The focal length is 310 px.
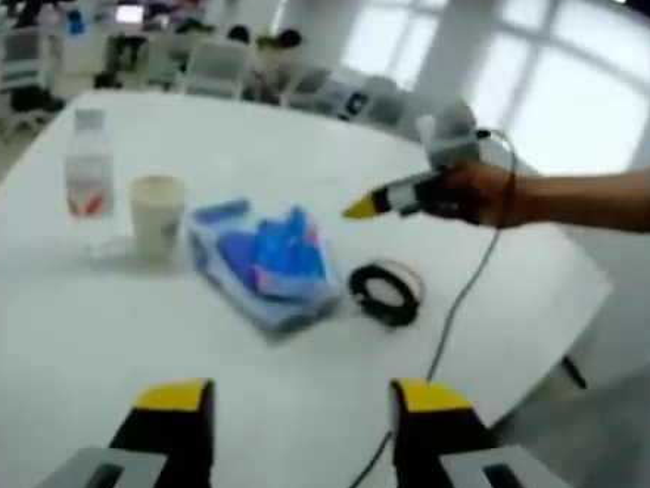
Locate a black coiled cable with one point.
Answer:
(385, 294)

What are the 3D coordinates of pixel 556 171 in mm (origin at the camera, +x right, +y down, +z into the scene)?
(1831, -574, 1925)

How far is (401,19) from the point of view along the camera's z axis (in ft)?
10.409

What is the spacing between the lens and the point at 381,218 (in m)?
0.624

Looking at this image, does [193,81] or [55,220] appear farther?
[193,81]

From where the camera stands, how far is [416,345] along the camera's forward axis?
368mm

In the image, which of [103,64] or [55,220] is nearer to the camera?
[55,220]

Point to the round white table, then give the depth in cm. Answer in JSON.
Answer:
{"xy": [40, 348], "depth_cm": 18.4}

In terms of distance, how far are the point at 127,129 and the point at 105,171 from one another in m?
0.463

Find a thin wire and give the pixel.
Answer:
(448, 319)

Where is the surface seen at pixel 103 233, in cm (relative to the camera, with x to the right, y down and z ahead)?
(-24.5, -1.3, 28.6)

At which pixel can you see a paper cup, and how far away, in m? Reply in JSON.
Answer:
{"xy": [155, 213], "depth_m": 0.287}

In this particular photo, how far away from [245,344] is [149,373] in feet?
0.325

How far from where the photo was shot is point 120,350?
22.7 centimetres

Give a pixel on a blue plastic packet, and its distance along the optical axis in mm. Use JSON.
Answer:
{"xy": [261, 264], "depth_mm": 352}

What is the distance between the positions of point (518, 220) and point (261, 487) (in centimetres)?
37.3

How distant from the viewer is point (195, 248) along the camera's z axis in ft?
1.202

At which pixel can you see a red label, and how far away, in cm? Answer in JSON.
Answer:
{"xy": [95, 205], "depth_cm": 25.2}

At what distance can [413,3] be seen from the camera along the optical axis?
9.754ft

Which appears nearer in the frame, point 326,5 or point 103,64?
point 103,64

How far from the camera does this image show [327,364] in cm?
30.4

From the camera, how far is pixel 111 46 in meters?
2.950

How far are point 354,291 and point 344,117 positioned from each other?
2537mm
